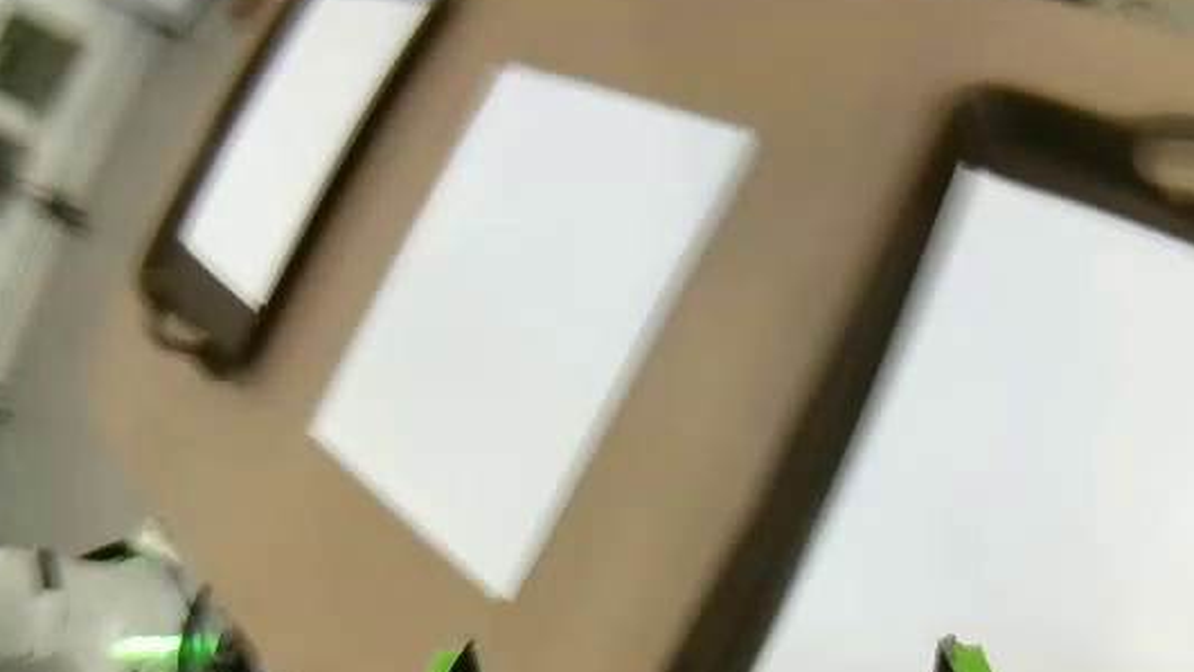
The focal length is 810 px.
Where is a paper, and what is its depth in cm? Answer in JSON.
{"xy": [553, 246], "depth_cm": 47.5}
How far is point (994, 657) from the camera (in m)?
0.325
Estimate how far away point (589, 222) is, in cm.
46.7
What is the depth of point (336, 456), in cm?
51.7
